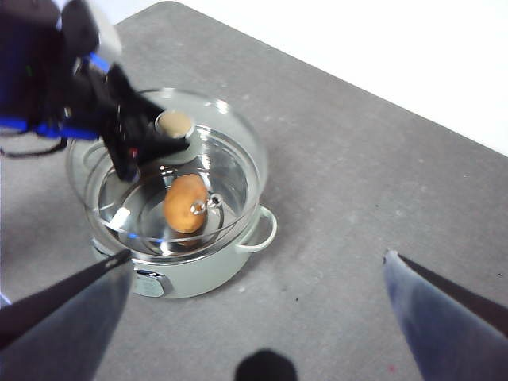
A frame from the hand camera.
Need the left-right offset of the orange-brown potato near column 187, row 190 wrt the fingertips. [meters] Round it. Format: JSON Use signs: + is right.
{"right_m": -0.10}

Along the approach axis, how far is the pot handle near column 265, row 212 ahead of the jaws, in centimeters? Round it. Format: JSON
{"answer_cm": 34}

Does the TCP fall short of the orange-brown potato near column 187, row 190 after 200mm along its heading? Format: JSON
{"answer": true}

